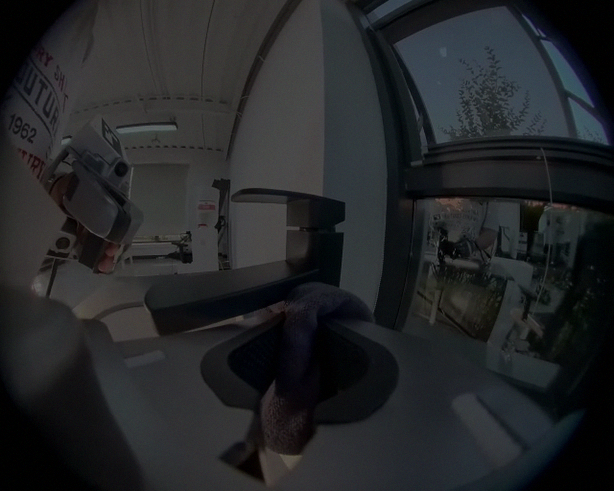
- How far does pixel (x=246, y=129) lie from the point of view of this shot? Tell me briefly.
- The distance from the camera to pixel (x=246, y=129) is 1.318 meters.
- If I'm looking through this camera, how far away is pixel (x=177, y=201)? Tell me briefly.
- Along the camera's viewing axis, pixel (x=177, y=201) is 3.148 meters out.
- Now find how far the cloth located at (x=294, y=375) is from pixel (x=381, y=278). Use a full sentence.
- In the real scene, pixel (x=381, y=278) and the cloth located at (x=294, y=375) are separated by 0.368 meters, point to point.
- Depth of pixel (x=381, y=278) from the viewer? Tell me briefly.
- Pixel (x=381, y=278) sits 0.374 meters from the camera.
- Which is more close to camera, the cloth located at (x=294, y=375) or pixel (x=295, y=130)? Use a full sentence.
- Looking at the cloth located at (x=294, y=375) and pixel (x=295, y=130), what sits nearer the lens is the cloth located at (x=294, y=375).
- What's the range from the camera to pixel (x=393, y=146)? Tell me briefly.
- The camera sees pixel (x=393, y=146) at a depth of 0.329 meters.
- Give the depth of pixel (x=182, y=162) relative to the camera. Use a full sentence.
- Relative to the camera, pixel (x=182, y=162) sits at a depth of 2.962 meters.
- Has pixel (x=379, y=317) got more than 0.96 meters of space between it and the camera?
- No.
